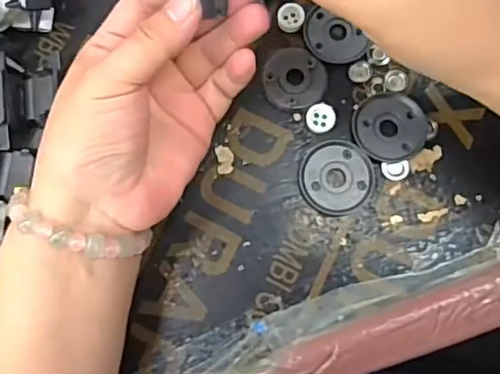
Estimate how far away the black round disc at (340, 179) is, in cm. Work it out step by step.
Opposite edges: (298, 179), (374, 179)
True size ~ 4.6 cm
Size in the image = 374 - 298 = 76 px
Focal length ~ 580 px
Distance from the camera = focal length * true size / size in the image = 580 * 4.6 / 76 = 35.1 cm
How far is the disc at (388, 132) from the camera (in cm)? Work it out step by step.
Opposite edges: (352, 128), (435, 128)
True size ~ 5.0 cm
Size in the image = 435 - 352 = 83 px
Distance from the camera = focal length * true size / size in the image = 580 * 5.0 / 83 = 34.9 cm
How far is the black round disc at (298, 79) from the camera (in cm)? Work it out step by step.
Opposite edges: (260, 79), (327, 79)
True size ~ 4.2 cm
Size in the image = 327 - 260 = 67 px
Distance from the camera = focal length * true size / size in the image = 580 * 4.2 / 67 = 36.4 cm
